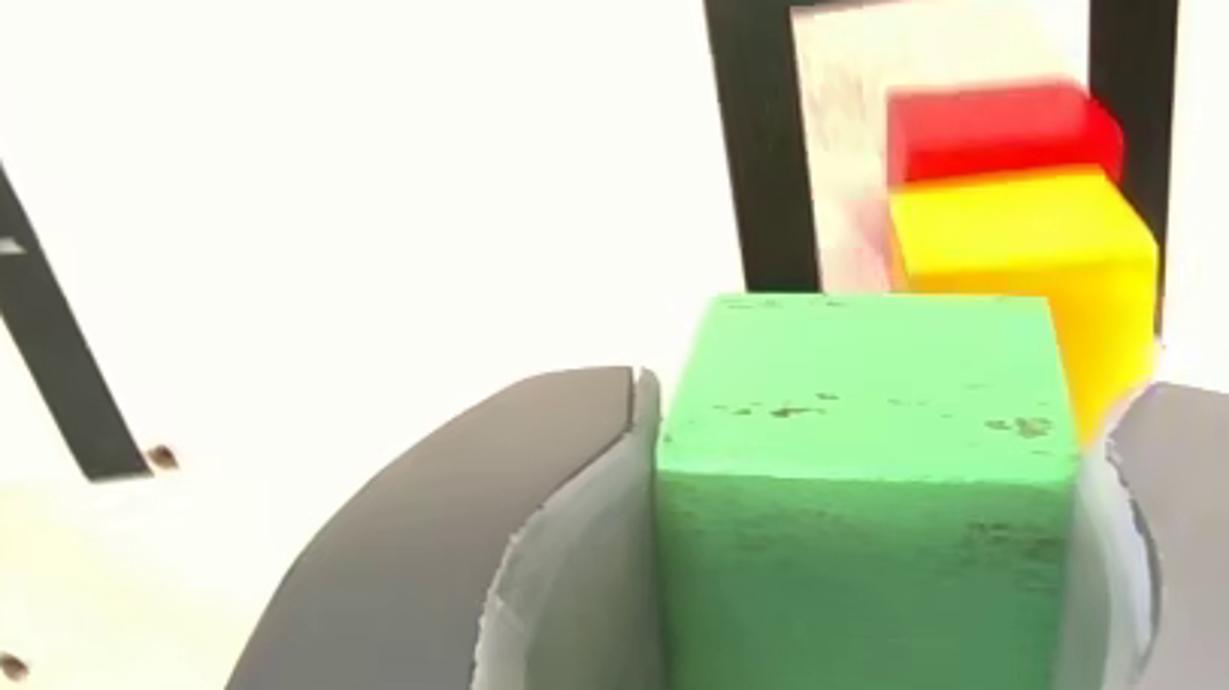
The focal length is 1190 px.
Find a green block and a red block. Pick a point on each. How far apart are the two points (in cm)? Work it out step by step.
Green block: pixel (812, 618), depth ≈ 10.8 cm
Red block: pixel (1042, 125), depth ≈ 22.1 cm
Difference in the image plane ≈ 9.9 cm
Depth difference = 22.1 - 10.8 = 11.3 cm
Straight-line distance = √(difference in the image plane² + depth difference²) = √(9.9² + 11.3²) = 15.0 cm
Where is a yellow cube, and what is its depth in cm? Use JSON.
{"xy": [1054, 234], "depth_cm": 19.9}
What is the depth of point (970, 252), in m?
0.199
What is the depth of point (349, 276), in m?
0.281
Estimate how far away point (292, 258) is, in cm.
28.0
